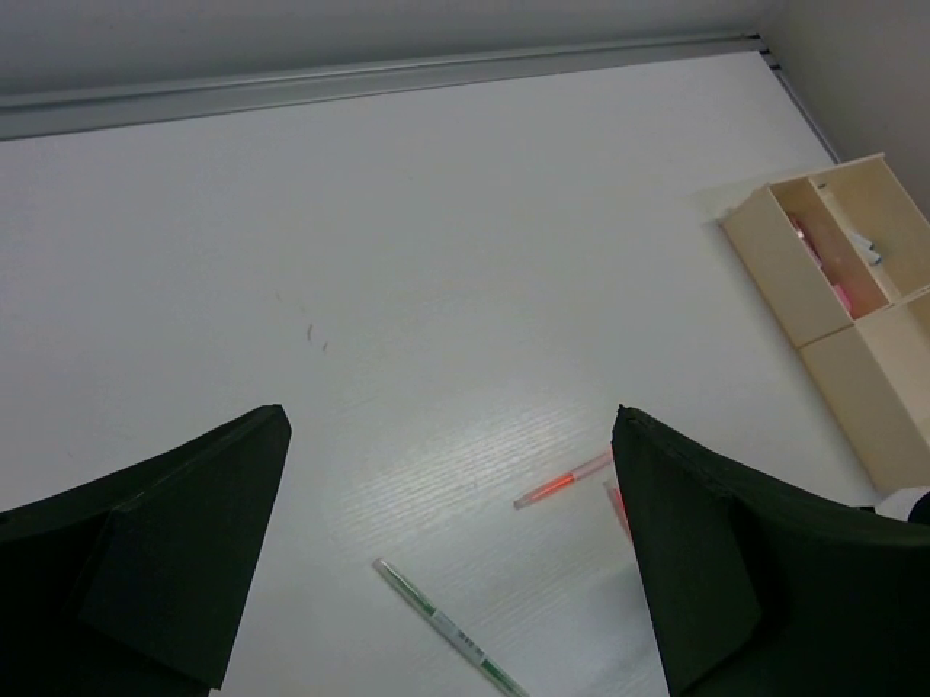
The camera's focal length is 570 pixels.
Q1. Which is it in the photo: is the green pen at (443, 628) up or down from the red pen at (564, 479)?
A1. down

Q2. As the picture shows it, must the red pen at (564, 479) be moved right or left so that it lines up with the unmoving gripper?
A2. left

